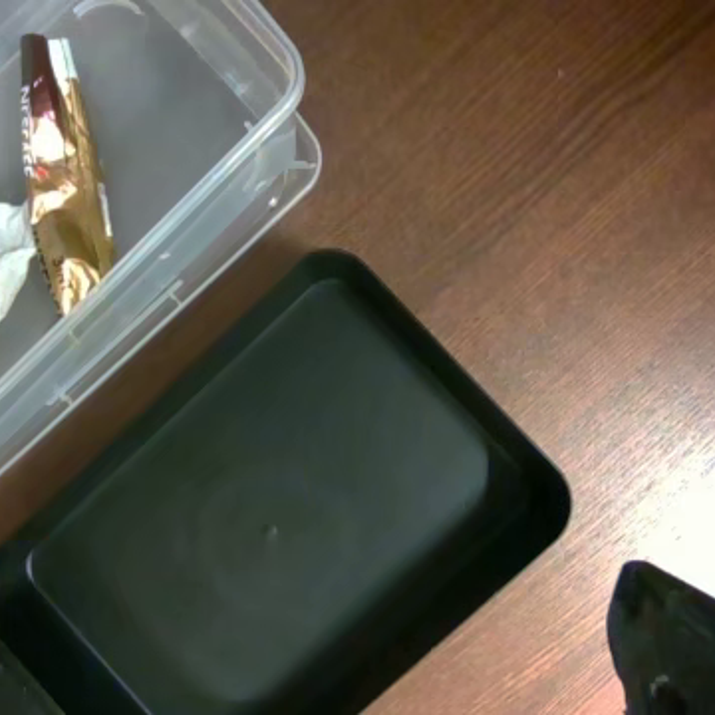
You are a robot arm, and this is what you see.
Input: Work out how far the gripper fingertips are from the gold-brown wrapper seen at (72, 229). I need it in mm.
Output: 287
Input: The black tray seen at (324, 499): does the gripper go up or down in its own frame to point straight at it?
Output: down
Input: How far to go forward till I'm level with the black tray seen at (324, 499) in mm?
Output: 223
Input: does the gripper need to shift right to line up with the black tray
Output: Yes.
